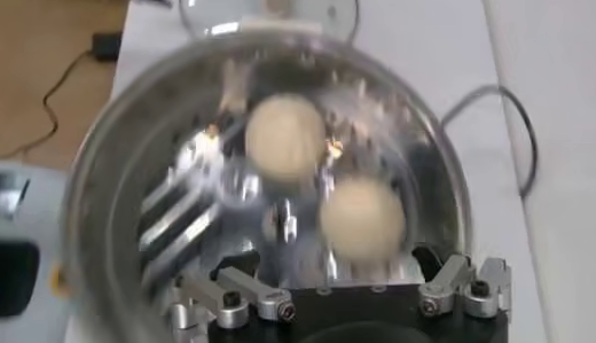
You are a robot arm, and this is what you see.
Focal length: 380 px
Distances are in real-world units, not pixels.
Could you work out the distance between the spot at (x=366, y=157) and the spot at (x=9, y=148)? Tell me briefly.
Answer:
Looks like 1251 mm.
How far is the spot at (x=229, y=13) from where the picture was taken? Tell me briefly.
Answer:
I'd estimate 568 mm.
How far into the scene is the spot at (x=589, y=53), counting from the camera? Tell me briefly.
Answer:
515 mm or so.
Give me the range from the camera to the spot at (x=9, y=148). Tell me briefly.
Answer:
The camera is 1180 mm from the spot at (x=9, y=148).
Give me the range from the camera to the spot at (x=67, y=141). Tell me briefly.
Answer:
Roughly 1207 mm.
